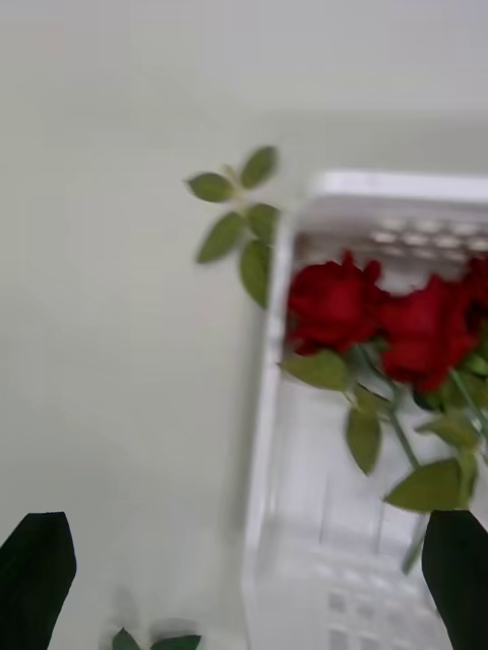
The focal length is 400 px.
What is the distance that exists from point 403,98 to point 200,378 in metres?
0.317

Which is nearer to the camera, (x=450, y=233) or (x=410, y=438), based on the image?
(x=450, y=233)

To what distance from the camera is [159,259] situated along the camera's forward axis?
402 millimetres

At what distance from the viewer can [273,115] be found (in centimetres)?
37.3

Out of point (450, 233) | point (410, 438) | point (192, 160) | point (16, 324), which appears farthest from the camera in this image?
point (16, 324)

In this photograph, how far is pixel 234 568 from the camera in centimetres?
40.1

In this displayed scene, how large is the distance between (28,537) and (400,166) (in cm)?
37.7

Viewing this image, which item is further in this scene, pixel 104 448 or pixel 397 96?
pixel 104 448

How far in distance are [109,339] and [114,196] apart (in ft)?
0.484

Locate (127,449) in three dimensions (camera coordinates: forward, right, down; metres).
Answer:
(0.418, -0.117, 0.129)

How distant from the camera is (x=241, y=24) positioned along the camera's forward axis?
0.375 meters

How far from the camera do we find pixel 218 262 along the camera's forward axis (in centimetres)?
38.9

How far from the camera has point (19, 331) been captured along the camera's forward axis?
1.433 feet

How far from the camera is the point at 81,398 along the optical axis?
1.397 ft

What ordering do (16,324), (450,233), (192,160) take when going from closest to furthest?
1. (450,233)
2. (192,160)
3. (16,324)

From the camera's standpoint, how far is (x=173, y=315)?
1.317ft

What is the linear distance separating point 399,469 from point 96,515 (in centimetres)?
31.6

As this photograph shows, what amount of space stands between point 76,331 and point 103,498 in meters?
0.181

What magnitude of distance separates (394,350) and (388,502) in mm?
142

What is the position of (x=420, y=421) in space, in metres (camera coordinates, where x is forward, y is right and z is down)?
(0.345, 0.158, 0.083)

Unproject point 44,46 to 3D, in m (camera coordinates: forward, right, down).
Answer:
(0.416, -0.205, -0.296)

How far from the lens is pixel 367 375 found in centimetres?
34.5

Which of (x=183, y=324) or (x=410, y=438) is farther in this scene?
(x=183, y=324)
